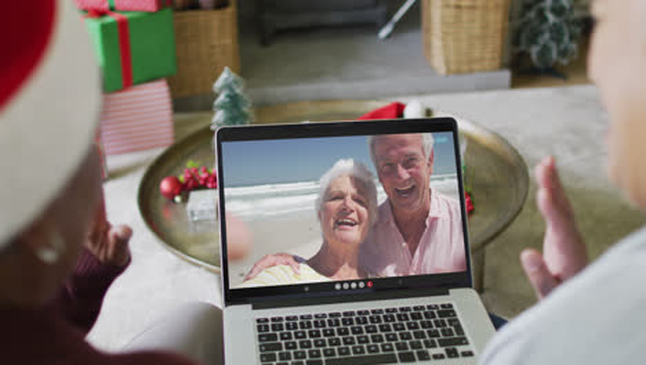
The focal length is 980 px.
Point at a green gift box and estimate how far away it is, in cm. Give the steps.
Location: (133, 46)
Opposite edges: (91, 36), (174, 53)
Size in the image = sqrt((174 - 91)^2 + (53 - 36)^2) = 85 px
True size: about 23.6 cm
Depth = focal length * true size / size in the image = 980 * 23.6 / 85 = 272.1 cm
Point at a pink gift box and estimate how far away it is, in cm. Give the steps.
Location: (137, 119)
Opposite edges: (101, 141), (170, 97)
Size in the image = sqrt((170 - 101)^2 + (141 - 97)^2) = 82 px
True size: about 23.6 cm
Depth = focal length * true size / size in the image = 980 * 23.6 / 82 = 282.0 cm
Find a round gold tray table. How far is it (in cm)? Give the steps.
Location: (202, 237)
Opposite edges: (141, 187), (527, 176)
Size in the image = sqrt((527 - 141)^2 + (187 - 176)^2) = 386 px
True size: about 82.8 cm
Depth = focal length * true size / size in the image = 980 * 82.8 / 386 = 210.2 cm
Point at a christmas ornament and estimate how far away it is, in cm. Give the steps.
Location: (231, 101)
Opposite edges: (228, 68), (232, 125)
Size in the image = sqrt((232 - 228)^2 + (125 - 68)^2) = 57 px
True size: about 13.0 cm
Depth = focal length * true size / size in the image = 980 * 13.0 / 57 = 223.5 cm
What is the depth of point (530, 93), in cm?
318.2
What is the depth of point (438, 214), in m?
1.63
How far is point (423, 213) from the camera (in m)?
1.64
